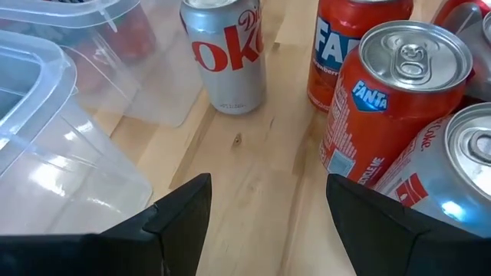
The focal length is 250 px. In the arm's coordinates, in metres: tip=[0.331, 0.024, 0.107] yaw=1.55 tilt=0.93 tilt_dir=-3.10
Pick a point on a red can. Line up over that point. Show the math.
Red can: pixel (348, 18)
Where the gripper would land: (272, 238)
Offset right in the image: about 0.060 m
Offset up in the image: about 0.119 m
Image right, in the arm's axes = (cos(yaw), sin(yaw)) = (cos(1.55), sin(1.55)) = (0.021, 1.000)
Image up, in the arm's axes = (-sin(yaw), cos(yaw)) = (-1.000, 0.021)
Move = offset right * image right + offset up * image up = 0.060 * (0.021, 1.000) + 0.119 * (-1.000, 0.021) = (-0.118, 0.062) m
New position = tip + move = (0.331, 0.024) + (-0.118, 0.062) = (0.213, 0.086) m
Length of the move = sqrt((-0.118)^2 + 0.062^2) = 0.133 m
Lined up to begin with (within 0.02 m)? 0.133 >= 0.02, so no
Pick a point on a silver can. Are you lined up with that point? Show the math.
Silver can: pixel (220, 21)
Where the gripper would land: (272, 238)
Offset right in the image: about -0.030 m
Offset up in the image: about 0.123 m
Image right, in the arm's axes = (cos(yaw), sin(yaw)) = (cos(1.55), sin(1.55)) = (0.021, 1.000)
Image up, in the arm's axes = (-sin(yaw), cos(yaw)) = (-1.000, 0.021)
Move = offset right * image right + offset up * image up = -0.030 * (0.021, 1.000) + 0.123 * (-1.000, 0.021) = (-0.124, -0.027) m
New position = tip + move = (0.331, 0.024) + (-0.124, -0.027) = (0.207, -0.003) m
Length of the move = sqrt((-0.124)^2 + (-0.027)^2) = 0.127 m
Lined up (within 0.02 m)? 0.127 >= 0.02, so no
